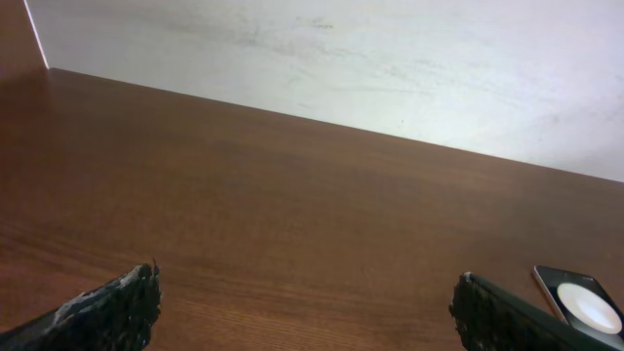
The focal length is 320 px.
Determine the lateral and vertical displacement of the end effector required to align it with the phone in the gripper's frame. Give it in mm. 281mm to the right and 192mm down to line up with the phone.
